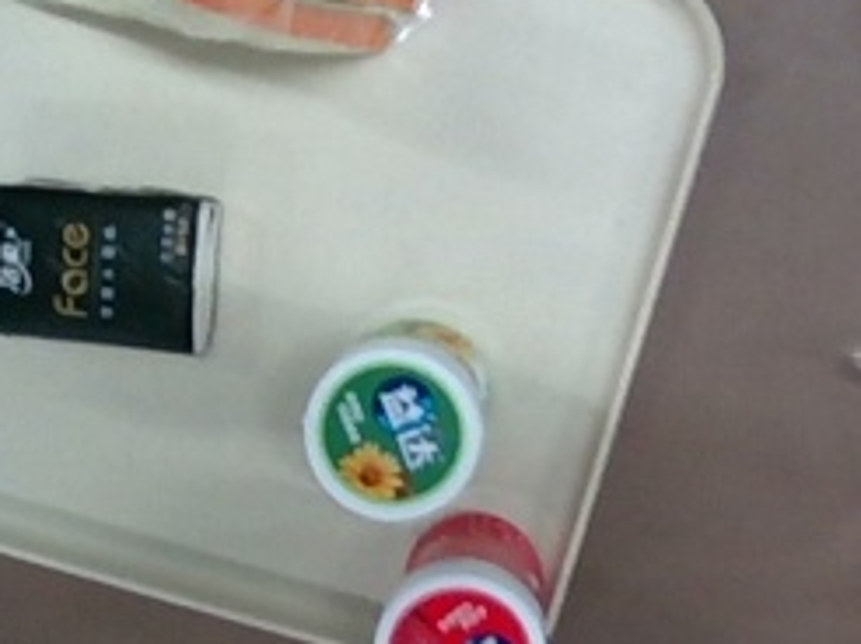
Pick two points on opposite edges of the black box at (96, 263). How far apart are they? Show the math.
Real span ≈ 5.4 cm
Edges: (89, 345), (104, 189)
Apparent span = sqrt((104 - 89)^2 + (345 - 189)^2) = 157 px
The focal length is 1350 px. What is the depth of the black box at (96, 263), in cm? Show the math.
Depth = focal length * real span / apparent span = 1350 * 5.4 / 157 = 46.4 cm
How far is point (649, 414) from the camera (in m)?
0.50
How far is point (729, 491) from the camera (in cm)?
50.1
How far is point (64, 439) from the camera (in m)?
0.50
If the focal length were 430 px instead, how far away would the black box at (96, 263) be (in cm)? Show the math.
Depth = focal length * real span / apparent span = 430 * 5.4 / 157 = 14.8 cm
